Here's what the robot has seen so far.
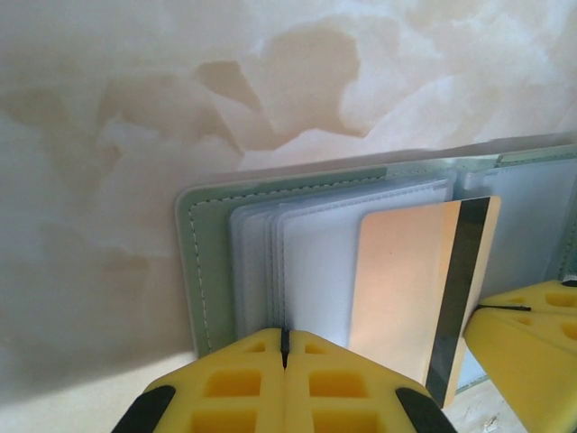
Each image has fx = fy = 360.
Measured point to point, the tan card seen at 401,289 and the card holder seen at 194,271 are six centimetres apart.
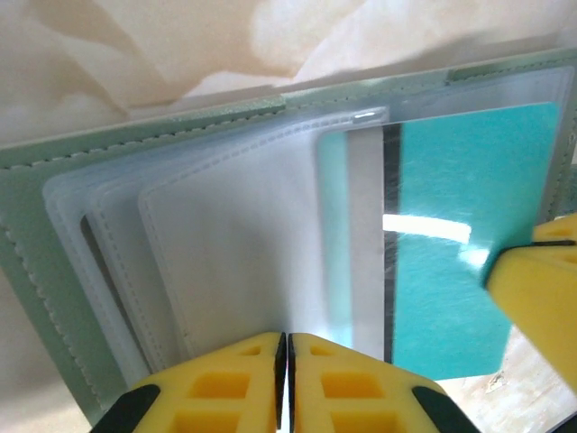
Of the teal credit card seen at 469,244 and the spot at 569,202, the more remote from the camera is the spot at 569,202.
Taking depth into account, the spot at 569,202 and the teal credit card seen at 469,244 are seven centimetres apart.
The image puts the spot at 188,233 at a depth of eight centimetres.
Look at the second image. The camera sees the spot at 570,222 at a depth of ten centimetres.
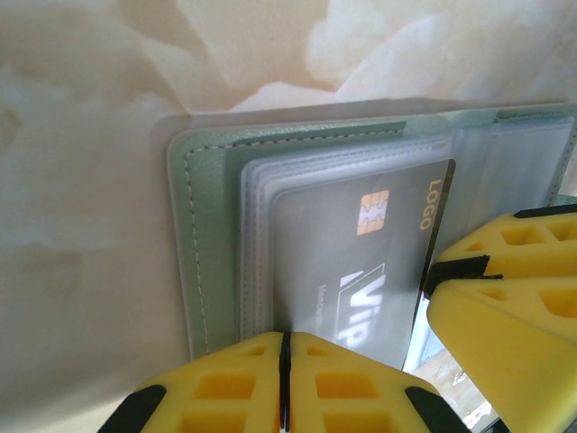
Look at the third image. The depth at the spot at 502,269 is ten centimetres.
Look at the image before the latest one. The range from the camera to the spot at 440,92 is nine centimetres.
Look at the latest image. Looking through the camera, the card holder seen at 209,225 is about eight centimetres away.
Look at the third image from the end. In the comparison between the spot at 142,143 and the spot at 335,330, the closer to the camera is the spot at 142,143.
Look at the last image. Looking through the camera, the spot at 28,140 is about six centimetres away.
